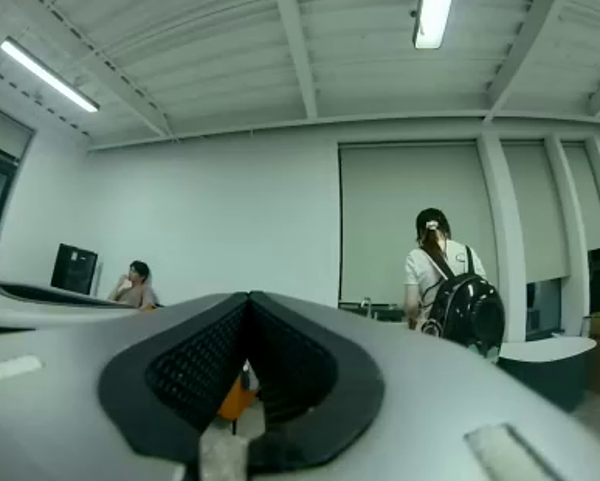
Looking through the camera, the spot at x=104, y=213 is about 2.51m away.
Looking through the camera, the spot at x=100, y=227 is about 2.50m away.
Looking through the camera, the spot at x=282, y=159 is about 2.22m away.
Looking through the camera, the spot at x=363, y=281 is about 2.06m away.
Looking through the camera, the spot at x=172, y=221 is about 2.33m away.
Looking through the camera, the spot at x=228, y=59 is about 1.47m away.
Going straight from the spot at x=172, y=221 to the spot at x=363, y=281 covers 2.00m.
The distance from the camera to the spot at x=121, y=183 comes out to 2.53m.
